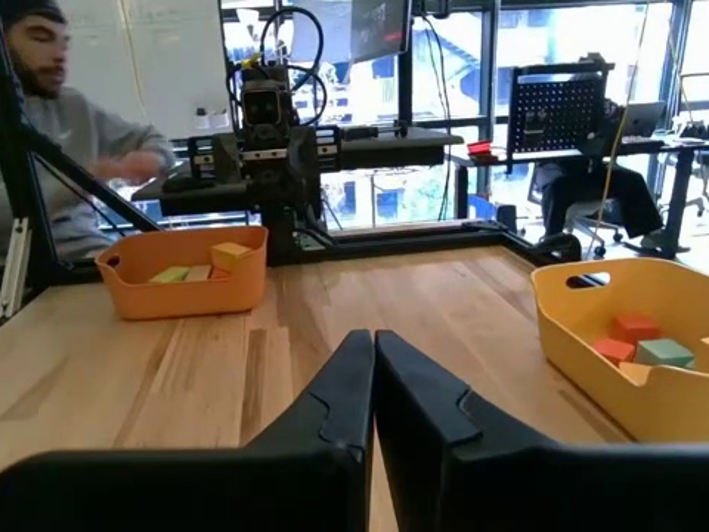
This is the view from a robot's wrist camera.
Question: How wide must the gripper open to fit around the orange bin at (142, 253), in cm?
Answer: 19.0

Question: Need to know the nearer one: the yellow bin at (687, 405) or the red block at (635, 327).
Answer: yellow bin

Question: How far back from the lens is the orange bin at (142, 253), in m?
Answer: 0.674

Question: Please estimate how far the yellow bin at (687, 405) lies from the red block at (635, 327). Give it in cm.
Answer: 15.5

